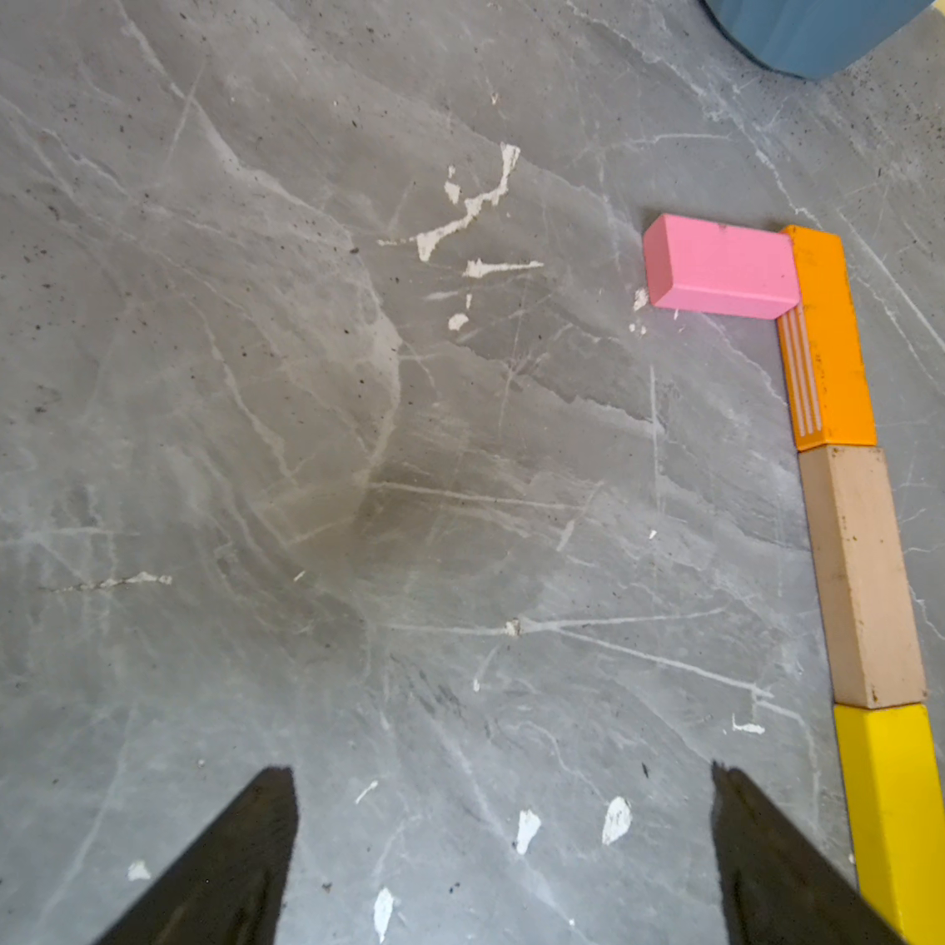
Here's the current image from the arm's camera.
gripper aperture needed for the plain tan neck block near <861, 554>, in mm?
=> Probably around 33 mm.
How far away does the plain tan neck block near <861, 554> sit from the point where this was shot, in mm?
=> Its depth is about 205 mm.
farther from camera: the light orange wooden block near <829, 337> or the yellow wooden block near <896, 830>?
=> Farther: the light orange wooden block
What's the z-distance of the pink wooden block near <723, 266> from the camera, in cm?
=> About 21.0 cm.
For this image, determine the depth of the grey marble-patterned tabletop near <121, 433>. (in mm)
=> 149 mm from the camera.
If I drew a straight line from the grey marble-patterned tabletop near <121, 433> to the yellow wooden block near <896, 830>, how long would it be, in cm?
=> I get 26.6 cm.
